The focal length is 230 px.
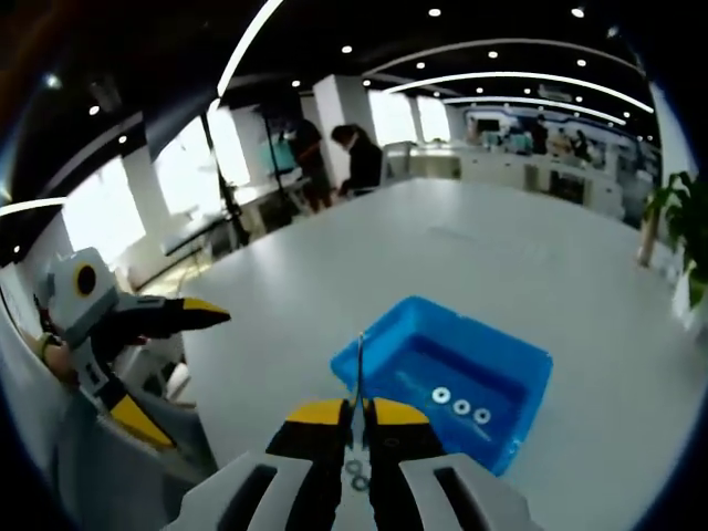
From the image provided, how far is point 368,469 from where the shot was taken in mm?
153

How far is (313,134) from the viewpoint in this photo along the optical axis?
82.35 inches

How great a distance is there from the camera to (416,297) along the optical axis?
0.810 ft

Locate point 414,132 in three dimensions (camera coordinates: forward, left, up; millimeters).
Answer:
(4612, -1359, 3577)

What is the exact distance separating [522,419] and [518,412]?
0.046 meters

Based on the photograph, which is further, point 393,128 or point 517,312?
point 393,128

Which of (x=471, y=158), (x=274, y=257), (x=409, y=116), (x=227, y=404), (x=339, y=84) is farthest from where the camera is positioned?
(x=409, y=116)

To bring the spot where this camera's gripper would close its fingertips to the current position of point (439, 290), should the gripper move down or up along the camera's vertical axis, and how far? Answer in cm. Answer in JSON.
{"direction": "up", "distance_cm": 5.0}

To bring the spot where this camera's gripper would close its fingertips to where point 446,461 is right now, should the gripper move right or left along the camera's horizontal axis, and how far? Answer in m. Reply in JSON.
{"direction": "right", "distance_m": 0.022}

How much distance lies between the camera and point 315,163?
7.494 feet

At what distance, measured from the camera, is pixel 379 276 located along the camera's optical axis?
0.401 meters

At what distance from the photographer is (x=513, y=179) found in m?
1.806

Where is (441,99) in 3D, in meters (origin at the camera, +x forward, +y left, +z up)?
(4.374, -2.196, 4.758)

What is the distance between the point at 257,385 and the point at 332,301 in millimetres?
173

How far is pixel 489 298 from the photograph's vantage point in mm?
300

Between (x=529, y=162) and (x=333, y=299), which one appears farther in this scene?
(x=529, y=162)

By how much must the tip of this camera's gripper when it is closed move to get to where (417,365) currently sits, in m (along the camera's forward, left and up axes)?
(0.110, -0.061, -0.027)

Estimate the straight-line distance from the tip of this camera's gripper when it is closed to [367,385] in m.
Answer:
0.111

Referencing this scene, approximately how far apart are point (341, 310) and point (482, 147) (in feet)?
16.789

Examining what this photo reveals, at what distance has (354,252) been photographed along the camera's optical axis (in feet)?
1.630

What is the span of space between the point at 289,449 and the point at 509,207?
31.03 inches

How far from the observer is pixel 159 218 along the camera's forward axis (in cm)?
270.5

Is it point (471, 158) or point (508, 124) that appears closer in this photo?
point (471, 158)

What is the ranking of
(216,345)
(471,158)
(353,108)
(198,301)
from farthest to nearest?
1. (353,108)
2. (471,158)
3. (216,345)
4. (198,301)

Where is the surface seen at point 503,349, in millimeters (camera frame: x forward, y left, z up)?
(181, -137, -62)

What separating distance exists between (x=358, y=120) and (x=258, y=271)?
3.693 m

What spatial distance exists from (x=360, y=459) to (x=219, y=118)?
4.567m
